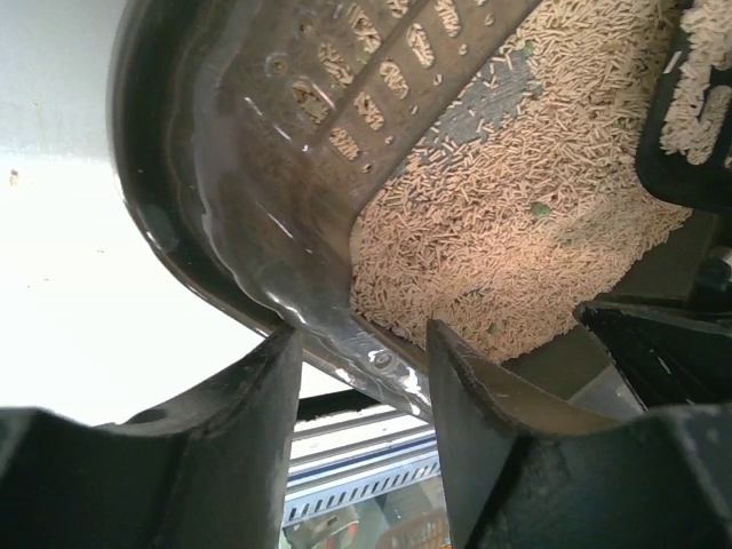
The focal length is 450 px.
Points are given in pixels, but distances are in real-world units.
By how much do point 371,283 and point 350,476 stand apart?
0.208 m

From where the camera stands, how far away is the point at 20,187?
0.145 meters

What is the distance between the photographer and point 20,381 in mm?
183

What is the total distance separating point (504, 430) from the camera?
0.202 ft

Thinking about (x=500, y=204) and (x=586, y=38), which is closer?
(x=586, y=38)

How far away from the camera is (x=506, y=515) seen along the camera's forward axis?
0.218 ft

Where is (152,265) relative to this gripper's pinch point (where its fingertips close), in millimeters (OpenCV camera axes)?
(-87, -22, 33)

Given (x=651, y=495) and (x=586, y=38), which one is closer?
(x=651, y=495)

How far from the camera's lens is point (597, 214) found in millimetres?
275

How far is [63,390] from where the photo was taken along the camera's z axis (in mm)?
195

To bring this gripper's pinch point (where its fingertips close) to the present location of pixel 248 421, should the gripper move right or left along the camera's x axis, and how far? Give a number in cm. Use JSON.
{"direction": "left", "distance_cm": 2.1}

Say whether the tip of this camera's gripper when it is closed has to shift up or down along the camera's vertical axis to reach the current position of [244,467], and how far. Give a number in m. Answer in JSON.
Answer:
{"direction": "down", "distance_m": 0.017}

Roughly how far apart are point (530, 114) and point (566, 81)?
22 mm

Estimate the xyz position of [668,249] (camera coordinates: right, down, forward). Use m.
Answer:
(0.215, -0.018, 0.317)

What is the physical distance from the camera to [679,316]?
0.206 meters

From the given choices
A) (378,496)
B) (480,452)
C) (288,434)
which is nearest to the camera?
(480,452)

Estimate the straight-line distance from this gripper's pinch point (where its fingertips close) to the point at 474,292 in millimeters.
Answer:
144

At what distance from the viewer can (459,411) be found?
0.093 metres

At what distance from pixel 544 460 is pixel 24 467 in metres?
0.049

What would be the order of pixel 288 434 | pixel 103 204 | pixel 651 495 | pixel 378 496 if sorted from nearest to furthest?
pixel 651 495, pixel 288 434, pixel 103 204, pixel 378 496

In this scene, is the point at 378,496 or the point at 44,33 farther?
the point at 378,496

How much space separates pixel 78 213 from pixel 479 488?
0.159m

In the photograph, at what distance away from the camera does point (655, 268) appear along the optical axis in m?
0.319

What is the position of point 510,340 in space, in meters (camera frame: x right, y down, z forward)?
(0.102, 0.047, 0.321)

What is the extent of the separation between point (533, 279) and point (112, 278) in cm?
24.2

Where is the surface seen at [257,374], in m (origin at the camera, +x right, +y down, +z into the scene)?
(-0.025, 0.022, 0.098)

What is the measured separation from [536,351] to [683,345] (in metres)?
0.140
